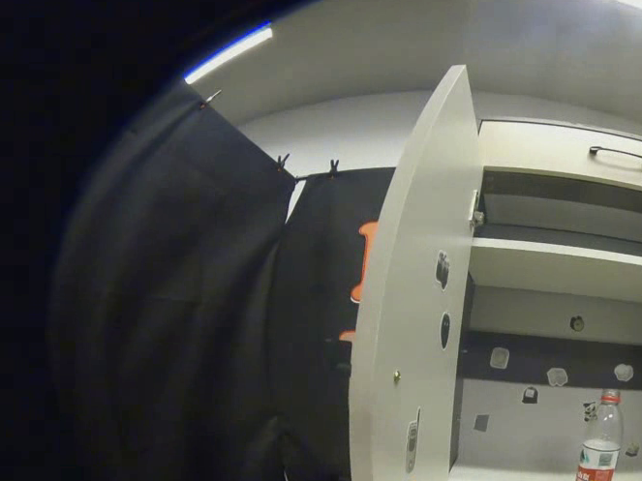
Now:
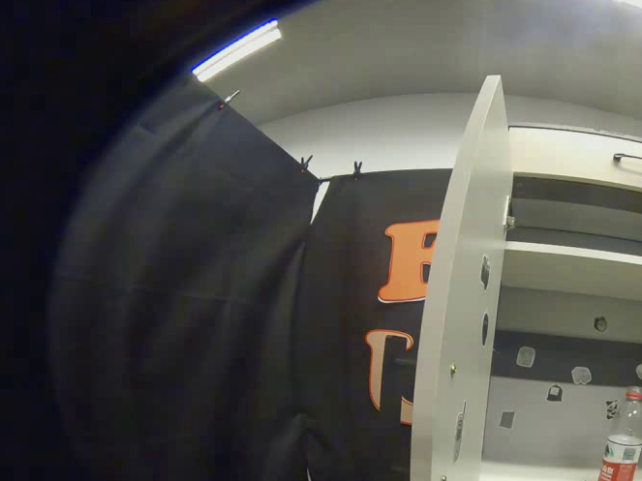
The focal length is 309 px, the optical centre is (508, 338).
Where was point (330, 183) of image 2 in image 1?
[306, 182]
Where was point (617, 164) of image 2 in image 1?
[593, 157]
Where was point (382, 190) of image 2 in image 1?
[358, 188]
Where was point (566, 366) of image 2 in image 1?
[542, 367]
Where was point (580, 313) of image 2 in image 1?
[556, 312]
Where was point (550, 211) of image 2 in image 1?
[525, 207]
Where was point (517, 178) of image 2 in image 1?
[488, 172]
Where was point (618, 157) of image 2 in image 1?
[594, 150]
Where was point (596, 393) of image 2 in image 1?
[572, 395]
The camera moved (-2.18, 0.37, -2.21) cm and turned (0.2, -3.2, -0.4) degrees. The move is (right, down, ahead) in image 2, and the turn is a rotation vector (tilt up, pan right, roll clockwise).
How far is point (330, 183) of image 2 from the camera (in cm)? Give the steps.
Match in image 1: (306, 182)
Lens distortion: too large to triangulate
Depth ≈ 97.6 cm
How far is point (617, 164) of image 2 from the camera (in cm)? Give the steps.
Match in image 1: (593, 157)
Lens distortion: too large to triangulate
Depth ≈ 46.4 cm
